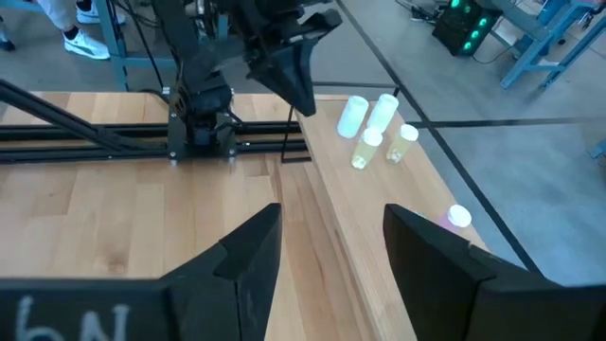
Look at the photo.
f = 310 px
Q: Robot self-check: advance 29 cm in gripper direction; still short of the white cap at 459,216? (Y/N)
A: N.
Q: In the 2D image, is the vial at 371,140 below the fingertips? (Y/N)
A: N.
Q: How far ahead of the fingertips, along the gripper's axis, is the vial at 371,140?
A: 30.9 cm.
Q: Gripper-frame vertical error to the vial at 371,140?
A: 5.7 cm down.
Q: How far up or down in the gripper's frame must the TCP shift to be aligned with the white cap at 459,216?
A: 12.5 cm down.
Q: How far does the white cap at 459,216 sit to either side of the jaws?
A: 17.5 cm to the right.
